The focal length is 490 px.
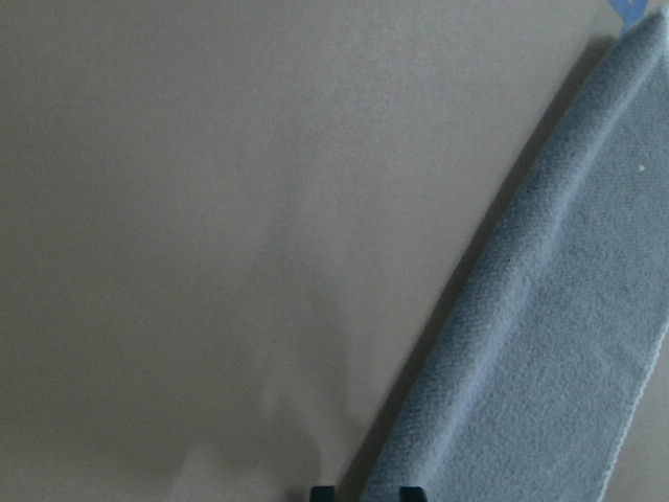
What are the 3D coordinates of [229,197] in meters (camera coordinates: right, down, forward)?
(-0.031, -0.017, 0.145)

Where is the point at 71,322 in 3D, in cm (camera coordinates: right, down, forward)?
(-6.9, 1.8, 12.8)

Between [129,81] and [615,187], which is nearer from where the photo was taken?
[129,81]

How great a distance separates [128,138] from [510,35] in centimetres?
15.1

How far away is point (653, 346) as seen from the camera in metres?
0.240

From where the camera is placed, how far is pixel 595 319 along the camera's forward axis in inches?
8.59

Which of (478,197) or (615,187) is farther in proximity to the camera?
(615,187)

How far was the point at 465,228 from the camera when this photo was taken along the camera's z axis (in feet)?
0.612

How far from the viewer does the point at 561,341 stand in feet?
0.682

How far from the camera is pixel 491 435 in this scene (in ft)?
0.624

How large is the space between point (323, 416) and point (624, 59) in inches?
7.47

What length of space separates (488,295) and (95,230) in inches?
5.31

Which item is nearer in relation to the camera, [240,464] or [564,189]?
[240,464]

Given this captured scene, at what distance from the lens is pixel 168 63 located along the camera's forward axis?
0.445 feet

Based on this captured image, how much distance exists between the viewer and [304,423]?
15.9 cm

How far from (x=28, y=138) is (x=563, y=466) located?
22.9 cm

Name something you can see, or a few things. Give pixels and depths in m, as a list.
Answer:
- towel (544,345): 0.203 m

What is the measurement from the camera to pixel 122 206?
0.132m
